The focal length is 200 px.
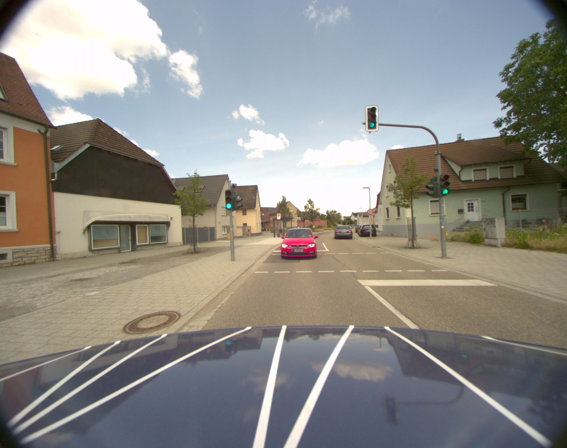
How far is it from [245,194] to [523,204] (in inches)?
1440

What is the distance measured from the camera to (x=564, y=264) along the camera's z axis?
6.72 meters

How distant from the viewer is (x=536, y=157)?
16.0m

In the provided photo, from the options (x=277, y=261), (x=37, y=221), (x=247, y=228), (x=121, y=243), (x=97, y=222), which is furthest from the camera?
(x=247, y=228)

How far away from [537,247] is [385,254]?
20.1 ft

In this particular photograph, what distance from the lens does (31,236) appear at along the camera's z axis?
10.5 m

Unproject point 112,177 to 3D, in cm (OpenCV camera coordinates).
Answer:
(-1225, -345, 1416)

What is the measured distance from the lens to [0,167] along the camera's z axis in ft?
31.8

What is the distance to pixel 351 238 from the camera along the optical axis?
20413 millimetres

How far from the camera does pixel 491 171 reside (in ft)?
57.4

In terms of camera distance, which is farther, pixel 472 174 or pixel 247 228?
pixel 247 228

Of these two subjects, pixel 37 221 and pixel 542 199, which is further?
pixel 542 199

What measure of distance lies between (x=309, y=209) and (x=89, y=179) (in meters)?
34.1

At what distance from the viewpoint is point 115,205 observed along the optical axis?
14295 millimetres

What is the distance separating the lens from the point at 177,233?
1916 cm

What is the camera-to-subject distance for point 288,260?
8.93 m

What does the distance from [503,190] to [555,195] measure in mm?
3634

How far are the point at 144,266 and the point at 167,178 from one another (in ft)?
38.5

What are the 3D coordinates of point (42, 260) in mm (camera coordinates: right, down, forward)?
(-13156, 1880, 10805)

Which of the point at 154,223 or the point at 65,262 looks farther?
the point at 154,223

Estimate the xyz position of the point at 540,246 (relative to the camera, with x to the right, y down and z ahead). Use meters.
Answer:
(11.15, 0.88, 8.69)

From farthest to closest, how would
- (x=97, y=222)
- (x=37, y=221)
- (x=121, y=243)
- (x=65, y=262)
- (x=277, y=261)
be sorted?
(x=121, y=243) > (x=97, y=222) > (x=65, y=262) > (x=37, y=221) > (x=277, y=261)

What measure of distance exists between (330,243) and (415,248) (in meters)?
6.38
